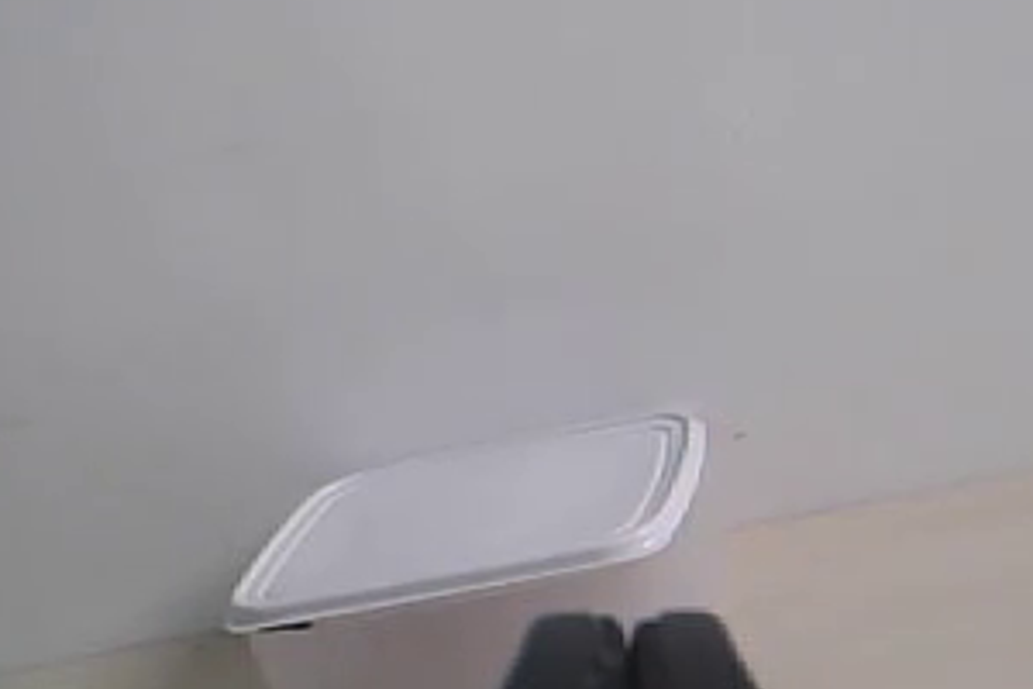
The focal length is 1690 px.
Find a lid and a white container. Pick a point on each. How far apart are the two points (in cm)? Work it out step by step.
Lid: at (573, 501), depth ≈ 66.9 cm
White container: at (383, 608), depth ≈ 63.9 cm
Offset across the image ≈ 7.9 cm
Depth offset = 66.9 - 63.9 = 3.0 cm
Distance = √(offset across the image² + depth offset²) = √(7.9² + 3.0²) = 8.5 cm
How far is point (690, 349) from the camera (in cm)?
71.9
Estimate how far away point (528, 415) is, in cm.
74.2
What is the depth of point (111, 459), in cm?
77.7
